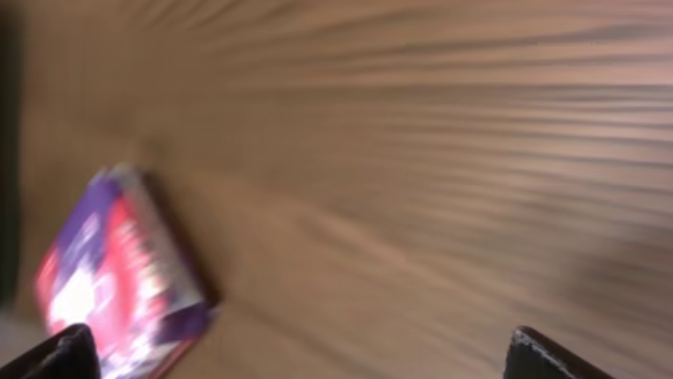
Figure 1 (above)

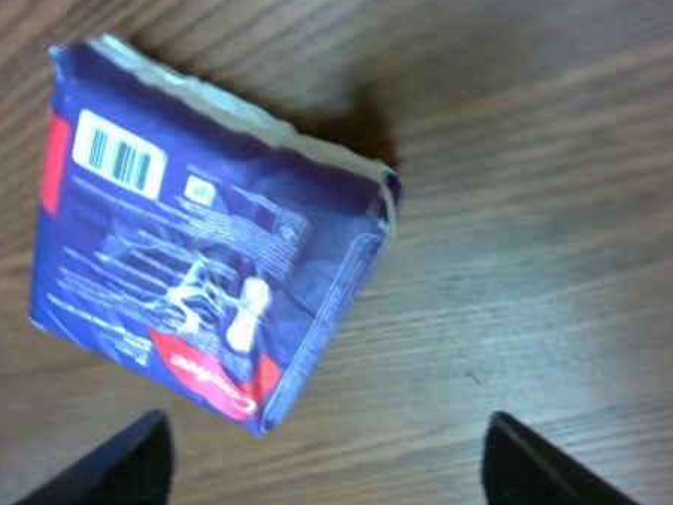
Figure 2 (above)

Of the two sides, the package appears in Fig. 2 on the left.
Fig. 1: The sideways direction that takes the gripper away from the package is right.
